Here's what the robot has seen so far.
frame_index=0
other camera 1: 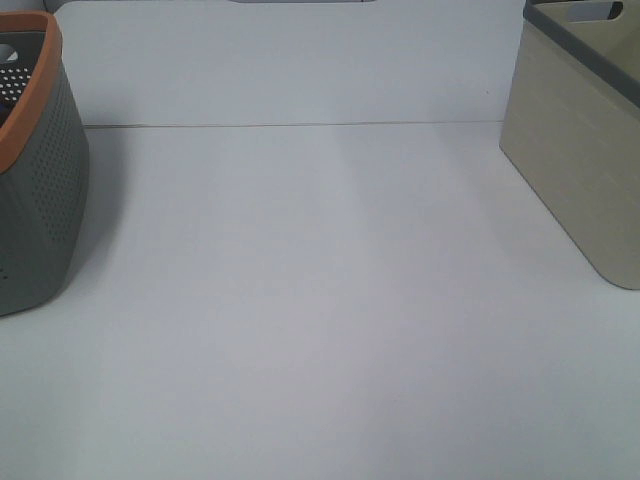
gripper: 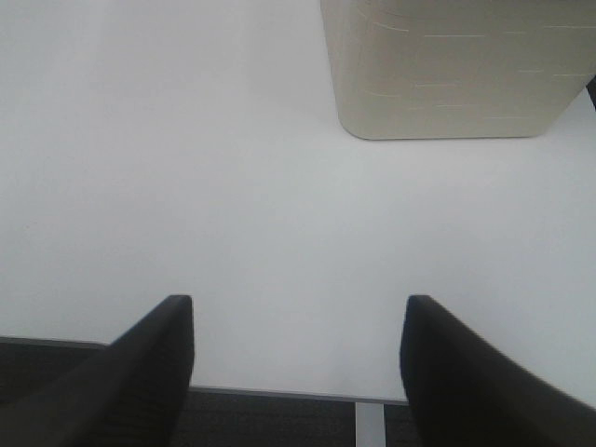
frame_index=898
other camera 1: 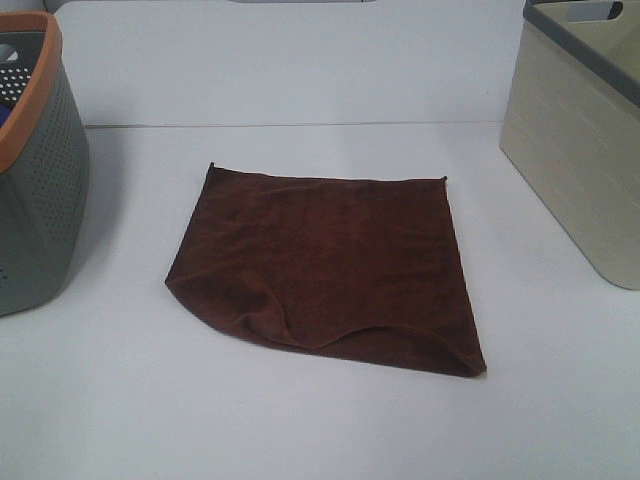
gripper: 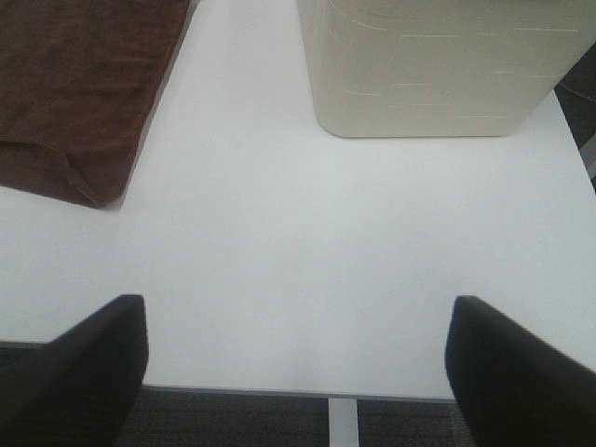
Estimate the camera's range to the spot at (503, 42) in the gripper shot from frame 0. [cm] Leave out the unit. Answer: 35.1
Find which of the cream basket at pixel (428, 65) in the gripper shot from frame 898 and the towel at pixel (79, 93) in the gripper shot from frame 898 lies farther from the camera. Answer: towel
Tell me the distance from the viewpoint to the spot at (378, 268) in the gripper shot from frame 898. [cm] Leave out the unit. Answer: 38.8
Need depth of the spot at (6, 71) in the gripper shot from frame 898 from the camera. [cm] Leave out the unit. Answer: 47.2
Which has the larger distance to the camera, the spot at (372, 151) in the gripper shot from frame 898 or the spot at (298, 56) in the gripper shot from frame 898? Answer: spot at (298, 56) in the gripper shot from frame 898
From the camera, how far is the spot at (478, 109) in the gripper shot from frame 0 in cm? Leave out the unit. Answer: 42.5
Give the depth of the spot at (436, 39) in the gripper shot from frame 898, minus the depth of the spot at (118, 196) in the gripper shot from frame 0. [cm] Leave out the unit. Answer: -6.3
